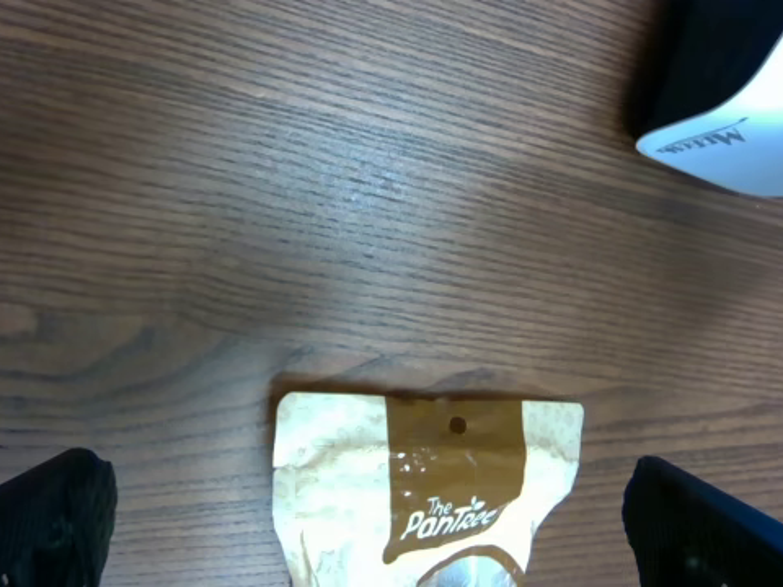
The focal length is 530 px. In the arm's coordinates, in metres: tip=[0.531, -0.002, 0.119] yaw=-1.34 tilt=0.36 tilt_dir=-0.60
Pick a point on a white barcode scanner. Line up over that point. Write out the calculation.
White barcode scanner: pixel (757, 111)
Spot straight below the gripper: (277, 316)
Gap right in the image ≈ 0.154 m
Gap up in the image ≈ 0.076 m
Image right, in the arm's axes = (cos(yaw), sin(yaw)) = (cos(-1.34), sin(-1.34)) = (0.229, -0.973)
Image up, in the arm's axes = (-sin(yaw), cos(yaw)) = (0.973, 0.229)
Move = gap right × image right + gap up × image up = 0.154 × (0.229, -0.973) + 0.076 × (0.973, 0.229) = (0.109, -0.132) m
New position = tip + move = (0.531, -0.002) + (0.109, -0.132) = (0.640, -0.134) m
Distance to move = √(0.109² + (-0.132)²) = 0.171 m
Lined up before the move (within 0.02 m)? 0.171 ≥ 0.02, so no
